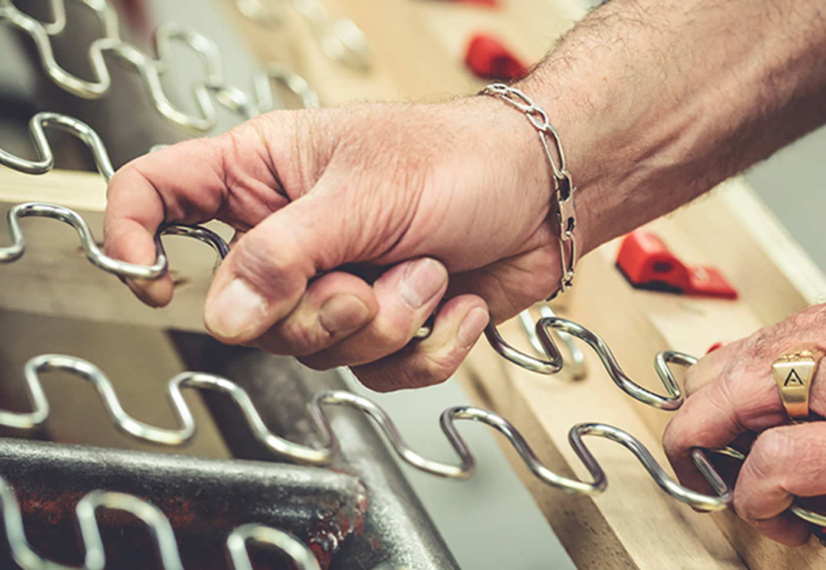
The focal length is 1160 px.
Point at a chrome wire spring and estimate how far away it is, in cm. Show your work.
Pixel: (367, 409)
Opposite edges: (30, 389), (724, 483)
Size in pixels = √((724 - 30)² + (483 - 389)²) = 700 px
Real size ≈ 20.7 cm
Depth = focal length × real size / size in pixels = 1160 × 20.7 / 700 = 34.3 cm
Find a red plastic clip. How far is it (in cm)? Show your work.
Pixel: (666, 269)
Opposite edges: (619, 249), (736, 297)
Size in pixels = √((736 - 619)² + (297 - 249)²) = 126 px
Real size ≈ 4.8 cm
Depth = focal length × real size / size in pixels = 1160 × 4.8 / 126 = 44.2 cm
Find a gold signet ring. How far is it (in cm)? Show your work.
Pixel: (795, 382)
Opposite edges: (795, 352), (795, 419)
Size in pixels = 419 - 352 = 67 px
Real size ≈ 2.0 cm
Depth = focal length × real size / size in pixels = 1160 × 2.0 / 67 = 34.6 cm
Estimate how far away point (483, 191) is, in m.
0.36
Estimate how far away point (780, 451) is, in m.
0.33
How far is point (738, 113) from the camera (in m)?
0.42
